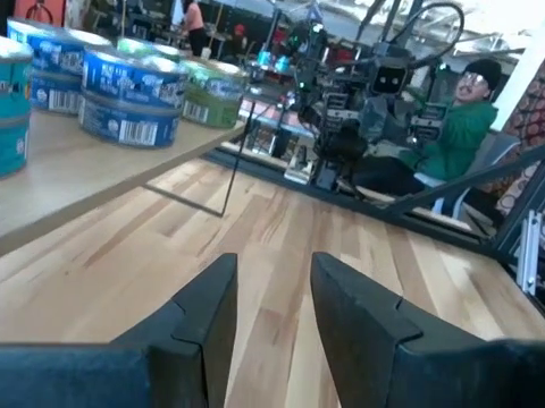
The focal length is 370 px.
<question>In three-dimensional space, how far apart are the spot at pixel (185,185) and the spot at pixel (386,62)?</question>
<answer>35.5 cm</answer>
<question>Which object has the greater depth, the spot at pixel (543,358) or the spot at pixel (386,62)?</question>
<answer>The spot at pixel (386,62)</answer>
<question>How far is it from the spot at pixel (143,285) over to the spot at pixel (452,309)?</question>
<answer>38.6 cm</answer>
